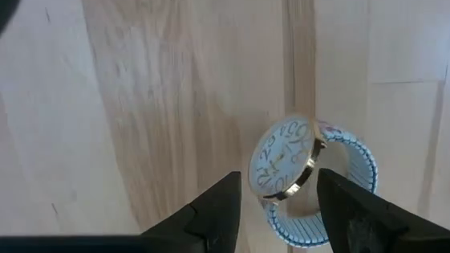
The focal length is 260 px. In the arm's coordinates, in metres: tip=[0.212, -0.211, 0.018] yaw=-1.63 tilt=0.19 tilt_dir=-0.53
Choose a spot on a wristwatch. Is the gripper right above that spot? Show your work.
Wristwatch: at (286, 161)
Going straight down, the gripper lands at: (282, 180)
Offset right in the picture ≈ 0.000 m
Offset up in the picture ≈ 0.010 m
Picture right, in the arm's axes = (cos(yaw), sin(yaw)) = (cos(-1.63), sin(-1.63)) = (-0.059, -0.998)
Picture up, in the arm's axes = (-sin(yaw), cos(yaw)) = (0.998, -0.059)
Move = offset right × picture right + offset up × picture up = 0.000 × (-0.059, -0.998) + 0.010 × (0.998, -0.059) = (0.010, -0.001) m
Target = tip + move = (0.212, -0.211) + (0.010, -0.001) = (0.222, -0.212) m
Length of the move = √(0.010² + (-0.001)²) = 0.010 m
Lined up (within 0.02 m)? 0.010 < 0.02, so yes
